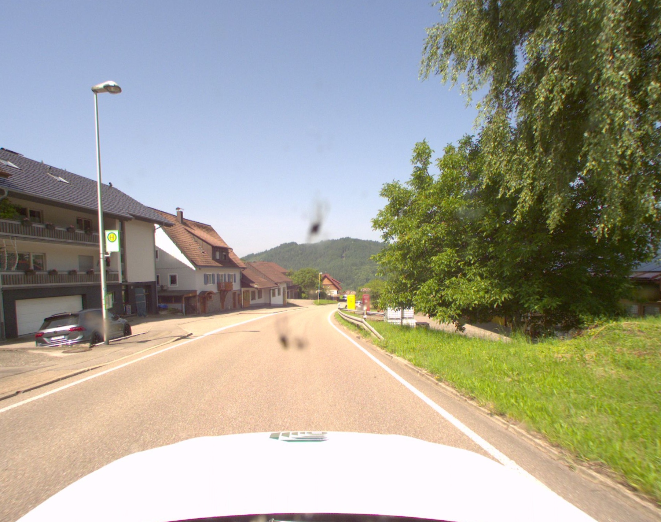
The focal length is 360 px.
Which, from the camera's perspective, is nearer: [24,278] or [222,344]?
[222,344]

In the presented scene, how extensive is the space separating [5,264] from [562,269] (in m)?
25.0

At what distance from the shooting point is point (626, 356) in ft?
19.7

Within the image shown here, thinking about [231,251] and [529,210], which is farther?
[231,251]

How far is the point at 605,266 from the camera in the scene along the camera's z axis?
12.3 m

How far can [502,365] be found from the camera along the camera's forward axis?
21.0ft

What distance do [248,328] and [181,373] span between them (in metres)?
11.1

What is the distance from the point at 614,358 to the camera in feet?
20.5

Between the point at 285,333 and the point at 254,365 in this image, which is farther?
the point at 285,333

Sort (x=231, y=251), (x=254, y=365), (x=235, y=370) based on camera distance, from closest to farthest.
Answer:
(x=235, y=370) < (x=254, y=365) < (x=231, y=251)

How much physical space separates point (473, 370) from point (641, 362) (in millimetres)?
2300

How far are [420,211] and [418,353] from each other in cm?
624

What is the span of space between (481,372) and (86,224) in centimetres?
2931

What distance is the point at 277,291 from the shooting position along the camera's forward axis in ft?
223

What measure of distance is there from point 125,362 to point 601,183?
429 inches

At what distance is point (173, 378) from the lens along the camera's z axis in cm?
630

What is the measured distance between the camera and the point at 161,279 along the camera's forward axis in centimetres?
3864

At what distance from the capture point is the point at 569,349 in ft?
23.7

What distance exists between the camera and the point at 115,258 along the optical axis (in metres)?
25.7

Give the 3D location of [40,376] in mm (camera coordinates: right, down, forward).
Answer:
(-5627, 2171, 6138)

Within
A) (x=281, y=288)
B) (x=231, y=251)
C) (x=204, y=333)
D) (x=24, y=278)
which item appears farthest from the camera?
(x=281, y=288)

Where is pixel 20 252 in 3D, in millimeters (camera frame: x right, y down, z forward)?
(-18651, -565, 19601)

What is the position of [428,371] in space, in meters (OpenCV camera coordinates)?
(1.88, 2.15, 7.05)
